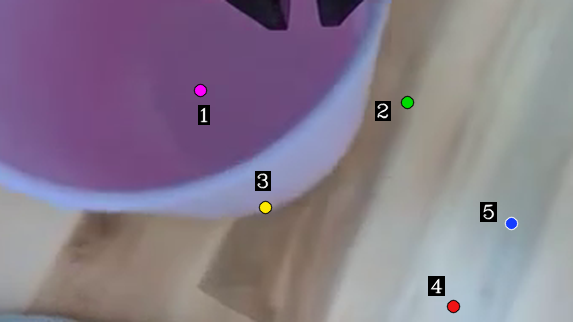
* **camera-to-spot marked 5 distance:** 16.9 centimetres
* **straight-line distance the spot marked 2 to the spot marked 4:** 6.5 centimetres
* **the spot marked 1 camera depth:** 17.5 centimetres
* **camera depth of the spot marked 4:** 16.9 centimetres
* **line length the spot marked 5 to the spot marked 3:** 7.8 centimetres
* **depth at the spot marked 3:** 17.7 centimetres
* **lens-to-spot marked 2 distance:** 17.8 centimetres
